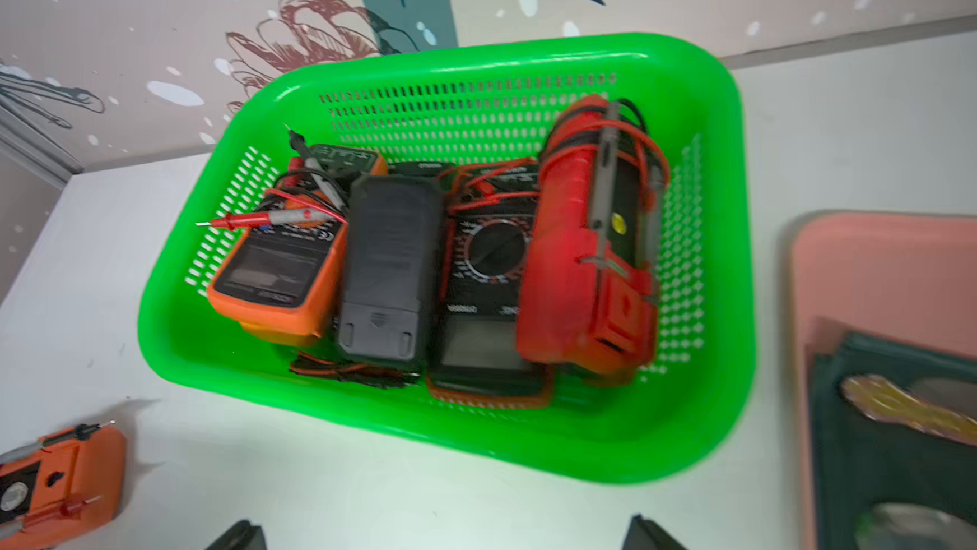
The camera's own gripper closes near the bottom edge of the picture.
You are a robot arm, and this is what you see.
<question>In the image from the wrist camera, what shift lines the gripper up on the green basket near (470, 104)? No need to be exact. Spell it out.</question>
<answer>Right: two centimetres, up: ten centimetres</answer>
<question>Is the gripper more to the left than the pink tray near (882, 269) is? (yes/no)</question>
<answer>Yes</answer>
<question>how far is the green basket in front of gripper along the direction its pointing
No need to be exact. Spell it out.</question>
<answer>Twenty-nine centimetres</answer>
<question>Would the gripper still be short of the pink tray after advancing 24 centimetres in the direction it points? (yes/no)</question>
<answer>No</answer>
